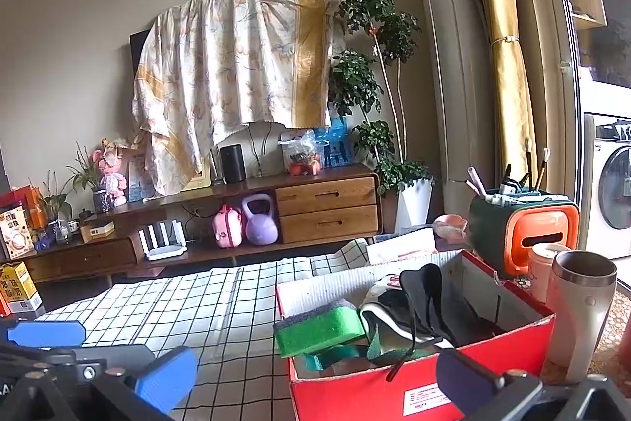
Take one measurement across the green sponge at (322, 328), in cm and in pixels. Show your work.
Actual span: about 7.3 cm
Endpoints: (275, 345), (359, 316)
Apparent span = sqrt((359 - 275)^2 + (345 - 316)^2) = 89 px
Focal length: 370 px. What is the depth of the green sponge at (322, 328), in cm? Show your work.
Depth = focal length * actual span / apparent span = 370 * 7.3 / 89 = 30.3 cm
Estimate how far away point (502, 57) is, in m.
1.303
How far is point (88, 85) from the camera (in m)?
1.735
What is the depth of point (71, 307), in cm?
71.2
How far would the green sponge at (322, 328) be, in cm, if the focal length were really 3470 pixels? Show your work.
Depth = focal length * actual span / apparent span = 3470 * 7.3 / 89 = 284.6 cm
